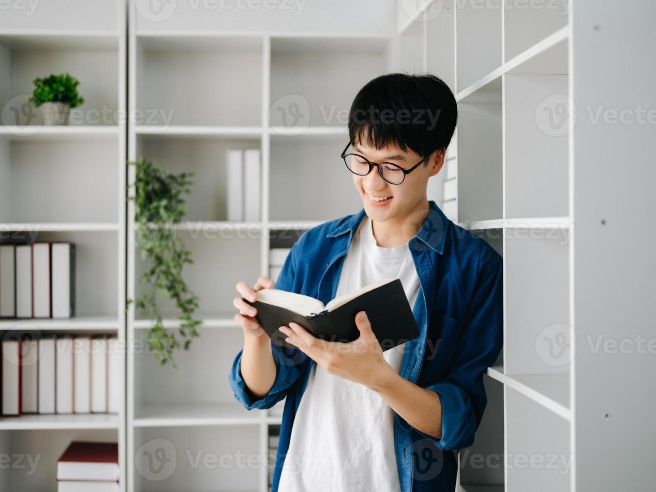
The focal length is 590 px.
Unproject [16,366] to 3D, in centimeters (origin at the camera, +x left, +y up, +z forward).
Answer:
(116, -45, 218)

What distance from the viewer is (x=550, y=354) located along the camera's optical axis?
52.8 inches

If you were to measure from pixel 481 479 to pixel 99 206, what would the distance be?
1759mm

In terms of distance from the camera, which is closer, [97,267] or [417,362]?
[417,362]

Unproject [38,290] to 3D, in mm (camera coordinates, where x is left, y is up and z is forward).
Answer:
(1086, -169, 2196)

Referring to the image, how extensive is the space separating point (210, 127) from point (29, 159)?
80cm

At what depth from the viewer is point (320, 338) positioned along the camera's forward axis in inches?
45.6

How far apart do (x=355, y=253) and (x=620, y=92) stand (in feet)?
2.15

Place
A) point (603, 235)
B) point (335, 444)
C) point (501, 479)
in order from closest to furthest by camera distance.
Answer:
1. point (603, 235)
2. point (335, 444)
3. point (501, 479)

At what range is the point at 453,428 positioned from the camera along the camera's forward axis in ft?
4.06

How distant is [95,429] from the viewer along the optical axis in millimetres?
2373

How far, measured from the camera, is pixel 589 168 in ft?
3.22

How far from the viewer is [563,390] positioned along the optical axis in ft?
3.87

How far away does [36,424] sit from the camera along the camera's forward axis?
6.85 ft

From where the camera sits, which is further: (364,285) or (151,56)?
(151,56)

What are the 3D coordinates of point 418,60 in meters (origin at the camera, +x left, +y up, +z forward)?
(-0.33, 0.67, 2.12)

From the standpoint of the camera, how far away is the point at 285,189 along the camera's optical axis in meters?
2.46

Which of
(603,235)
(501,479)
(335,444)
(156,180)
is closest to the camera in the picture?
(603,235)

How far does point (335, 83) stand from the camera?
8.09ft

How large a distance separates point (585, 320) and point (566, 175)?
0.49m

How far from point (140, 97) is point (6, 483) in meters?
1.60

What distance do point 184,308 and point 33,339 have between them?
60cm

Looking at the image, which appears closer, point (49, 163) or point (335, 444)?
point (335, 444)
